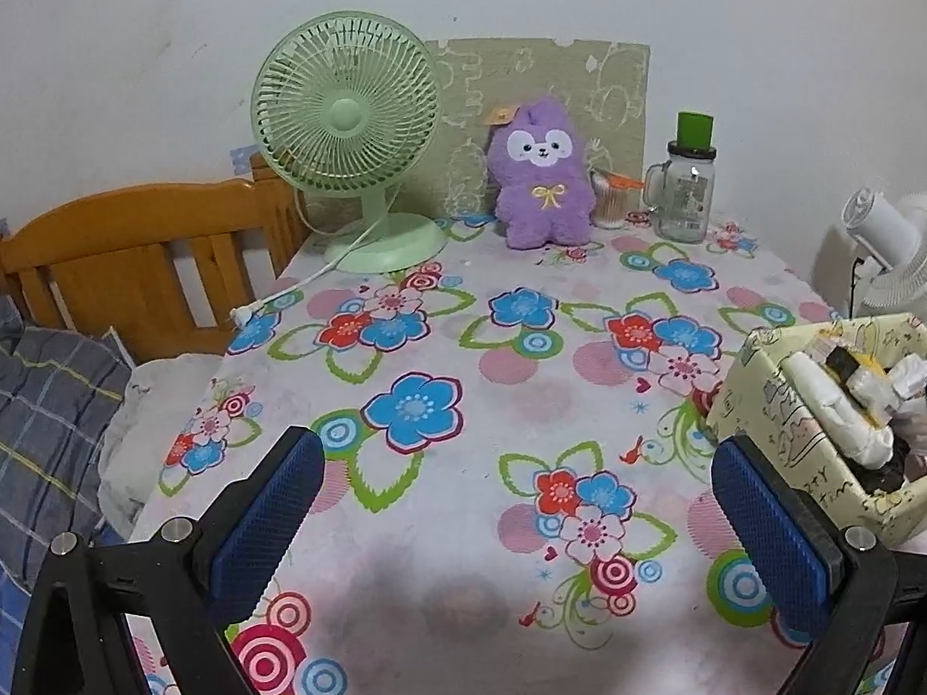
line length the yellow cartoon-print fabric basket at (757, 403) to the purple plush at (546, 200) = 16.5 in
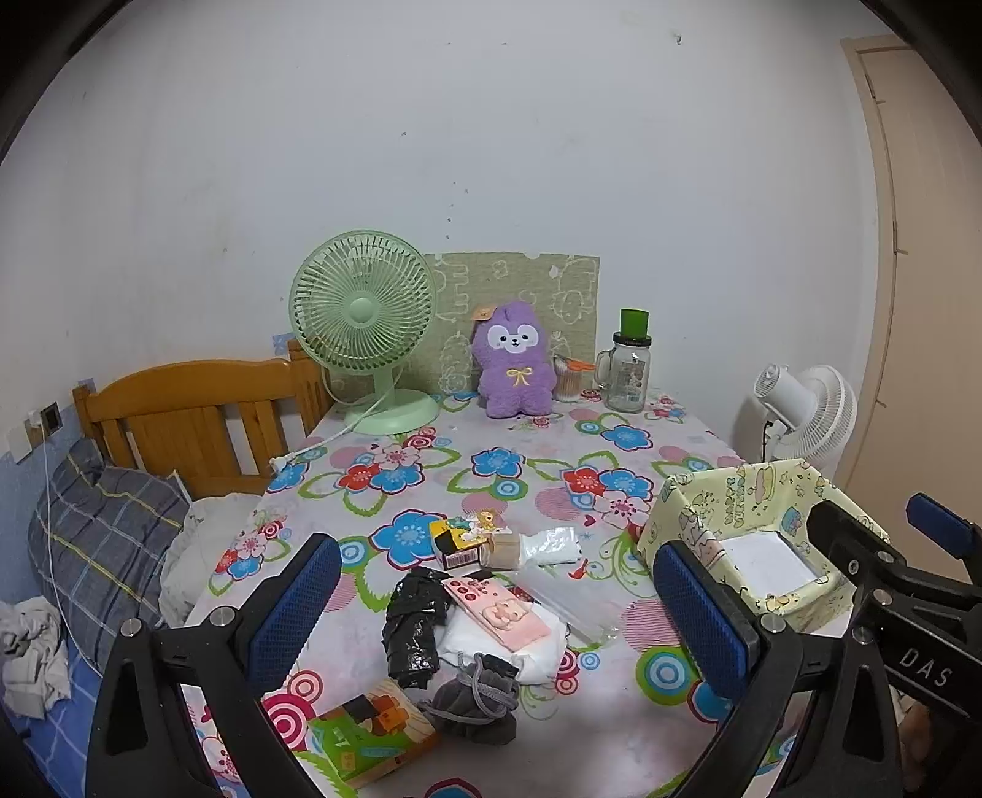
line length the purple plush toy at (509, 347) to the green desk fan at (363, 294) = 10.9 in
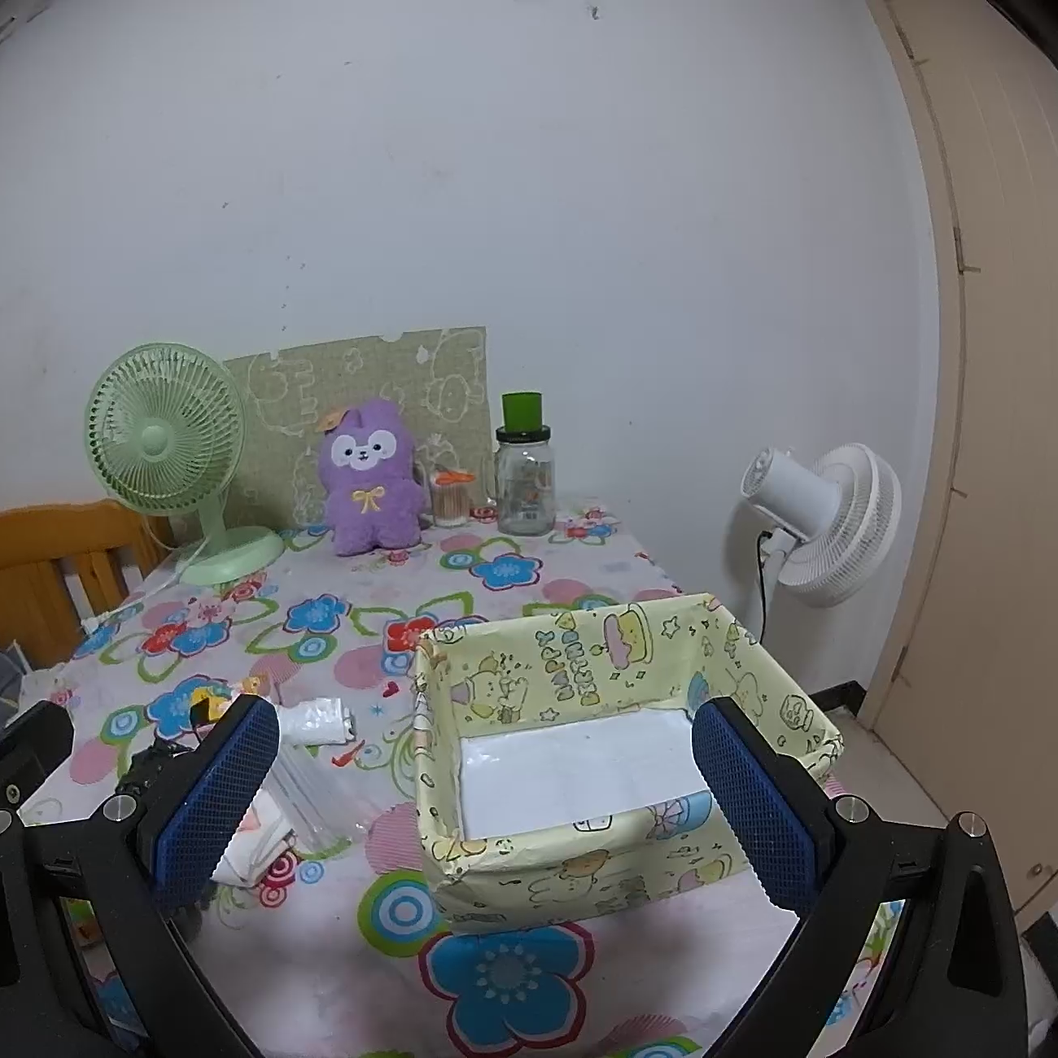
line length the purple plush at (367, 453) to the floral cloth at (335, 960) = 23.3 in
